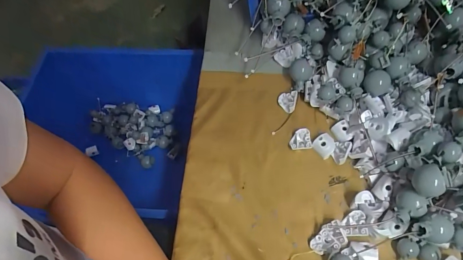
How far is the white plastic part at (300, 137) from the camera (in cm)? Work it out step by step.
Endpoints: (288, 143), (312, 143)
Real size ≈ 3.5 cm
Size in pixels = 312 - 288 = 24 px
Focal length ≈ 310 px
Distance = focal length · real size / size in pixels = 310 · 3.5 / 24 = 45.2 cm
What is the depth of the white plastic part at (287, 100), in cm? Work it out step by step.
Endpoints: (291, 91), (290, 113)
Real size ≈ 3.6 cm
Size in pixels = √((291 - 290)² + (113 - 91)²) = 22 px
Distance = focal length · real size / size in pixels = 310 · 3.6 / 22 = 50.7 cm
